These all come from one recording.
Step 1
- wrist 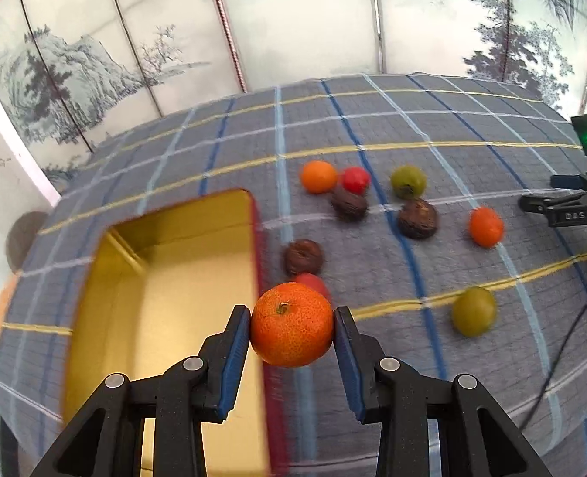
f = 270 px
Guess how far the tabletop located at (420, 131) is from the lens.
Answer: approx. 346mm
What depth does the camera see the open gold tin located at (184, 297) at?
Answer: approx. 230mm
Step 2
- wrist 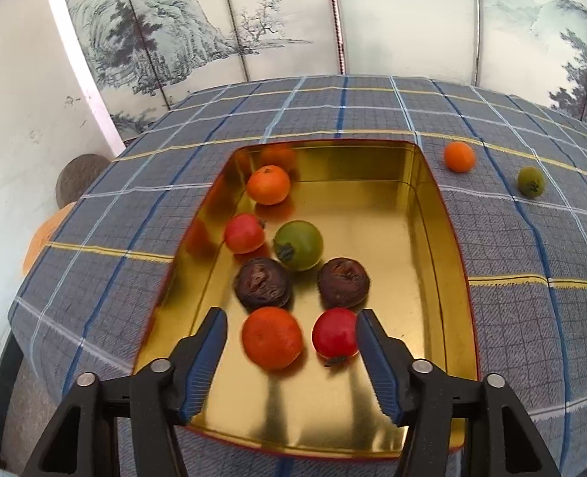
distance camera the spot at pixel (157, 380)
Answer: approx. 64mm
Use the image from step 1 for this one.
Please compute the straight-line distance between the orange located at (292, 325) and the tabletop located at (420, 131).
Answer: approx. 365mm
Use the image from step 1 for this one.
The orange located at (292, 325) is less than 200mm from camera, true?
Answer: yes
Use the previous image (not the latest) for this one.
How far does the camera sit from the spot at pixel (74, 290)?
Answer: approx. 261mm
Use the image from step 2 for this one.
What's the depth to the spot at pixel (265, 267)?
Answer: approx. 177mm
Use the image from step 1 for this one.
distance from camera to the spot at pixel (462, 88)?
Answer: approx. 458mm
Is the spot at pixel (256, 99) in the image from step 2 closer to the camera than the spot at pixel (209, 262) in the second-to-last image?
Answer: no
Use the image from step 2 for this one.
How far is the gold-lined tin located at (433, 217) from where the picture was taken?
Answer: approx. 181mm
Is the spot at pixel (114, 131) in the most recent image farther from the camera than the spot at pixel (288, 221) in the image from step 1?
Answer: yes
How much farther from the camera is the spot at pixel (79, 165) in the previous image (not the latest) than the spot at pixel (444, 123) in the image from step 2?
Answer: 814mm
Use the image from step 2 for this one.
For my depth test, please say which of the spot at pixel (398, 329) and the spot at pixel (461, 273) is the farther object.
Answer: the spot at pixel (398, 329)
